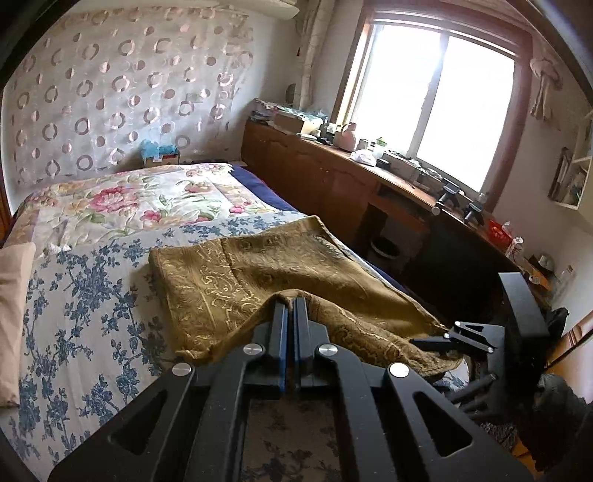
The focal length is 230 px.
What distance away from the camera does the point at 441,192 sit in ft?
3.921

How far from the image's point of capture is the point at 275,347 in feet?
0.258

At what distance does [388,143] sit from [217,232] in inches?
69.15

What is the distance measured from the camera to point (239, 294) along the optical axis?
259 mm

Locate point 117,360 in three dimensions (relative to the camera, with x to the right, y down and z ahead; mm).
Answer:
(-169, 108, 157)

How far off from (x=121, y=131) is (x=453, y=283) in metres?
2.345

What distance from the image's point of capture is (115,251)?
0.262 metres

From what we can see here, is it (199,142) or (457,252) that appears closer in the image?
(457,252)

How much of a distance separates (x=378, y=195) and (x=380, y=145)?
0.492 meters

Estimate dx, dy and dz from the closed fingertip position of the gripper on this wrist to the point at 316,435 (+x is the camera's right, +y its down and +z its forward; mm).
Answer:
(23, 131, 24)

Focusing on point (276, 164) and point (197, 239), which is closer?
point (197, 239)

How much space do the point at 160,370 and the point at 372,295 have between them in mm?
254

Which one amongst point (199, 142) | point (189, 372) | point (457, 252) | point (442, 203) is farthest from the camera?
point (199, 142)

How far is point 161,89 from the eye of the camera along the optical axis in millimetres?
1284

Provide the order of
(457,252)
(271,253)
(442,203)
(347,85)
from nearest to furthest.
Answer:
(271,253), (457,252), (442,203), (347,85)

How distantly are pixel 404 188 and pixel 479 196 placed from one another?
0.635 m

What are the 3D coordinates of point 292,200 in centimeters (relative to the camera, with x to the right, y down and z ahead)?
(1.3, -40.4, 183.0)

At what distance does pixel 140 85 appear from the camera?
1141 mm

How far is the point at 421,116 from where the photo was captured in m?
1.310

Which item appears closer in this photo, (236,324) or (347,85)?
(236,324)

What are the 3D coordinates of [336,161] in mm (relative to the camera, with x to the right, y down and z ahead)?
(309, -596, 1453)

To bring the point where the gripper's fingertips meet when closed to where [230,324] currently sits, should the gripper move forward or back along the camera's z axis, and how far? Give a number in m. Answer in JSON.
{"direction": "forward", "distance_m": 0.082}

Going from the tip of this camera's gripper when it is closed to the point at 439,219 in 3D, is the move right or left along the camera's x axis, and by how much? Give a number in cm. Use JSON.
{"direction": "right", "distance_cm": 52.4}

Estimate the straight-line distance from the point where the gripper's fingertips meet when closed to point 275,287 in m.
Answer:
0.157

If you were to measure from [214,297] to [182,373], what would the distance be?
0.183 meters

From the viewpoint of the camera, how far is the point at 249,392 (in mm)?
64

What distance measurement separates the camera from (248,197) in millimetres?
1095
